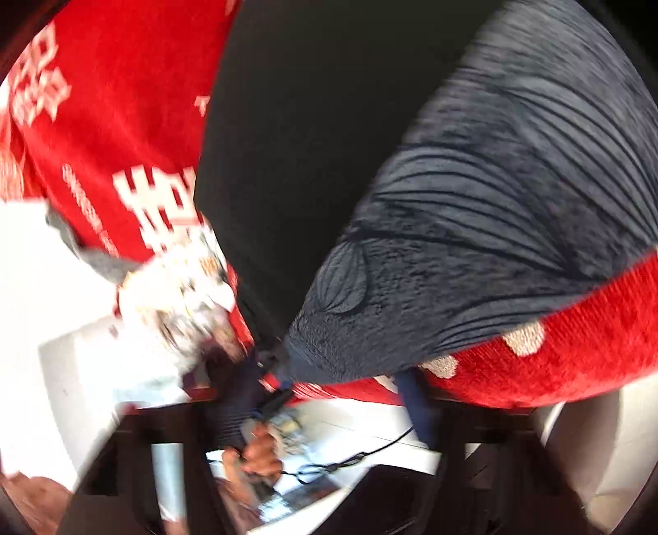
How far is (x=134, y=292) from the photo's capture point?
25.85 inches

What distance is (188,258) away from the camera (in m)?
0.606

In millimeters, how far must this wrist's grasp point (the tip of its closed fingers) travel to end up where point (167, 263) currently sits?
663

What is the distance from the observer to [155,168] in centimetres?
39.7

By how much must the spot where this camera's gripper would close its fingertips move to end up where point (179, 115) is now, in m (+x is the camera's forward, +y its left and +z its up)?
(0.188, 0.254, 0.321)

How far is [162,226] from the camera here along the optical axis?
535 millimetres

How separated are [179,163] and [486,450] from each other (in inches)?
22.47

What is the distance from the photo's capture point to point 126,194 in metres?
0.425

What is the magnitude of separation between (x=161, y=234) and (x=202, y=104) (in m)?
0.375

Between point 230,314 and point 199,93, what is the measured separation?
0.608 metres

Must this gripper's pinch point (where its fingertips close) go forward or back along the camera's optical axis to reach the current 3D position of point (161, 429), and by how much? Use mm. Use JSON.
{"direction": "back", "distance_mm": 71}

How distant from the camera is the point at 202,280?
2.101 ft

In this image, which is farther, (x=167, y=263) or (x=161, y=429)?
(x=167, y=263)

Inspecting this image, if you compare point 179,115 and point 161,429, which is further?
point 179,115

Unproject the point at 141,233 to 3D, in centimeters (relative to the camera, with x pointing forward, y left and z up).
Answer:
(54.1, 49.3, 12.3)

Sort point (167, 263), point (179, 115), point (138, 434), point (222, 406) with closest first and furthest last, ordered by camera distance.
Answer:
point (138, 434) < point (222, 406) < point (179, 115) < point (167, 263)

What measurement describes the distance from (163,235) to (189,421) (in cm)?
64.5

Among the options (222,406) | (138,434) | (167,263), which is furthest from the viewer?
(167,263)

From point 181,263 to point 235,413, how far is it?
2.132ft

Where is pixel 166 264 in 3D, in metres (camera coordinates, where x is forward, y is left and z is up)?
(0.615, 0.447, 0.044)

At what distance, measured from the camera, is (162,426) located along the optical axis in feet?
0.196

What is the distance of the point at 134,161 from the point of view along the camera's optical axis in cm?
36.5

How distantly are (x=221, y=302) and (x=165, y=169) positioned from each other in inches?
15.89

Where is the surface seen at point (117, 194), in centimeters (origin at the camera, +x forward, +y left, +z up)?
(41.5, 48.4, 19.8)

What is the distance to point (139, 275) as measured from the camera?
644 millimetres
